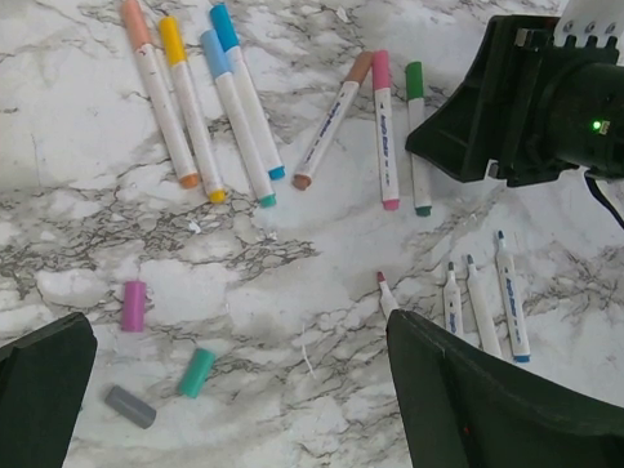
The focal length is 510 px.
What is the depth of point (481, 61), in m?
0.310
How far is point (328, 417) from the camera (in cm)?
35.5
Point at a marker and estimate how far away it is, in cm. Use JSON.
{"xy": [343, 101], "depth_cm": 36.8}
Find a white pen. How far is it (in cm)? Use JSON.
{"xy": [217, 62], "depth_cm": 33.4}
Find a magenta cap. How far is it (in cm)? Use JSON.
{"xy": [134, 288], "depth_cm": 30.4}
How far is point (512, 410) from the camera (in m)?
0.078
